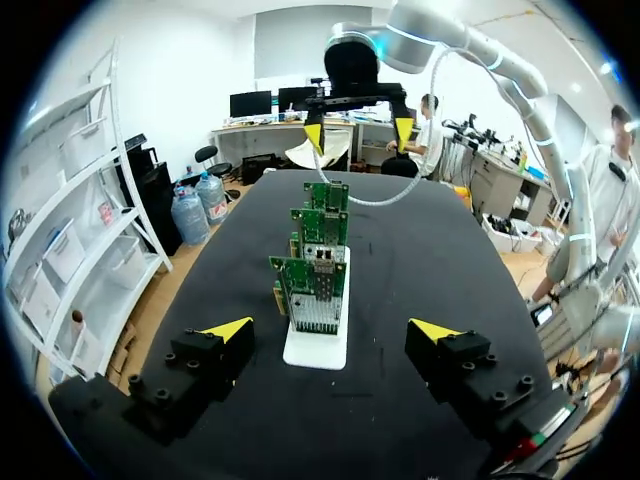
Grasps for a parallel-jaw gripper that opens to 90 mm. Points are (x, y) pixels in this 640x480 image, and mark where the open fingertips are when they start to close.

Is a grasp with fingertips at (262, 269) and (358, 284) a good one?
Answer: Yes

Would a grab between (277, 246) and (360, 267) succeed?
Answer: No

